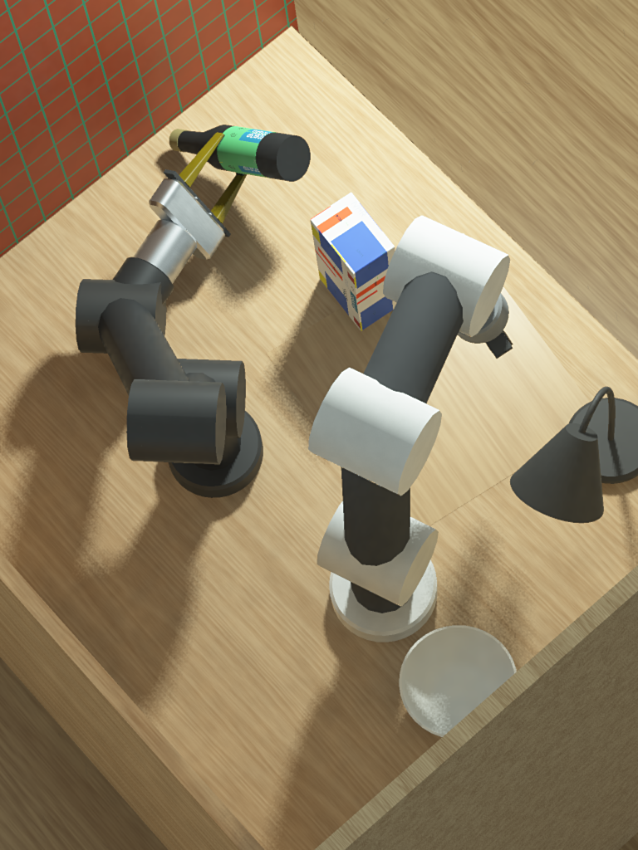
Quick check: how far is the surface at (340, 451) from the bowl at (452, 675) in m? The segment joining the surface at (340, 451) and the bowl at (452, 675) has a length of 0.53 meters.
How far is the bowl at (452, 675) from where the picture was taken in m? In camera coordinates, the bowl at (452, 675) has a depth of 3.27 meters.
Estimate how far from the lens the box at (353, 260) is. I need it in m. The camera is separated from the box at (353, 260) by 3.30 meters.
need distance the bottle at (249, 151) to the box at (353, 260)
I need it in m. As the crow flies, the bottle at (249, 151) to the box at (353, 260) is 0.22 meters.
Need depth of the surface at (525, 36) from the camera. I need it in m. The surface at (525, 36) has a depth from the camera of 4.39 meters.
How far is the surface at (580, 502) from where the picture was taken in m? The camera sees the surface at (580, 502) at a depth of 3.10 meters.
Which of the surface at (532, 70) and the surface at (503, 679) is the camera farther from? Of the surface at (532, 70) and the surface at (503, 679), the more remote from the camera is the surface at (532, 70).
